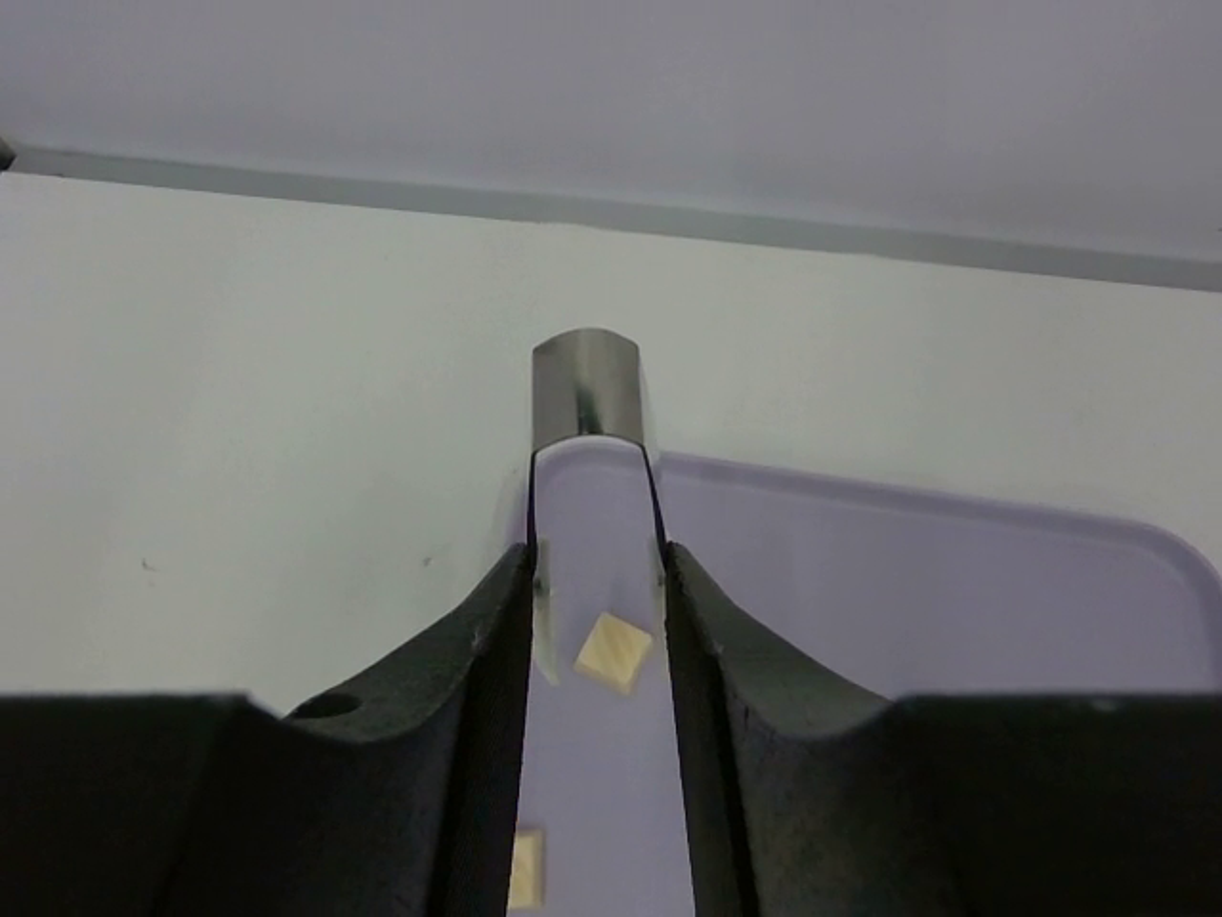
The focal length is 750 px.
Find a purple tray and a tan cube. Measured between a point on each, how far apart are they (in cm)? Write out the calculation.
Purple tray: pixel (909, 591), depth ≈ 32.5 cm
Tan cube: pixel (613, 654), depth ≈ 30.6 cm
Difference in the image plane ≈ 13.1 cm
Depth difference = 32.5 - 30.6 = 1.9 cm
Distance = √(difference in the image plane² + depth difference²) = √(13.1² + 1.9²) = 13.2 cm
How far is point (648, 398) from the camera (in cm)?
37.4
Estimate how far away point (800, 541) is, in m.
0.336
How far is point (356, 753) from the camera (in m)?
0.045
